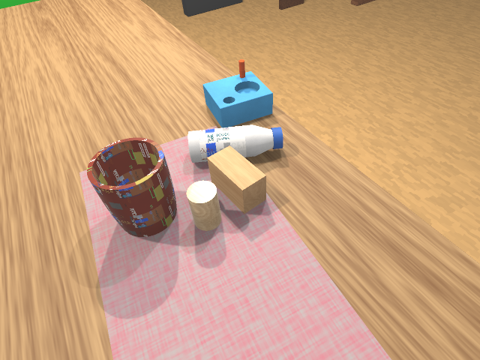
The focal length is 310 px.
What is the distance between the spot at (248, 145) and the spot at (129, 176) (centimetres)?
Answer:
About 15.7 cm.
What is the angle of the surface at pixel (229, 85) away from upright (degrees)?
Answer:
About 90 deg.
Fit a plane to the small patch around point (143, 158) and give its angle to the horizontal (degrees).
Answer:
About 89 deg.
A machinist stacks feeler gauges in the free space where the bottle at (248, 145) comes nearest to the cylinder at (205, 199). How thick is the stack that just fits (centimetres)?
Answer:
About 7.3 cm.
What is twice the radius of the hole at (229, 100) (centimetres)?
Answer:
About 1.9 cm.
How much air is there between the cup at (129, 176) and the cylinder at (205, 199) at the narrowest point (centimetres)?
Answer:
About 2.0 cm.
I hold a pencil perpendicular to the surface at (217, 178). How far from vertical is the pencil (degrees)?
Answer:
About 90 deg.
